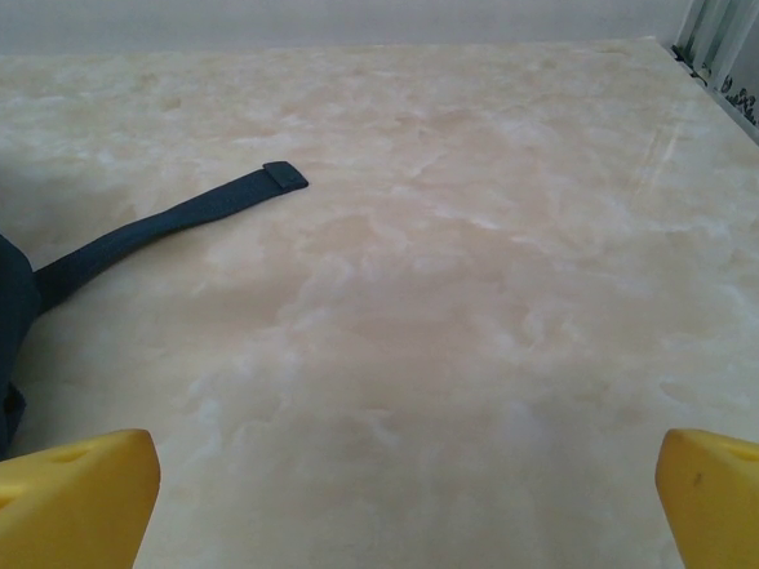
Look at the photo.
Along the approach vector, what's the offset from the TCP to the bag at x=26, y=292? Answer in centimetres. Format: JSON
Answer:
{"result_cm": 10.0}
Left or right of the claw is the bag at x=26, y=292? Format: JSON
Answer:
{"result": "left"}
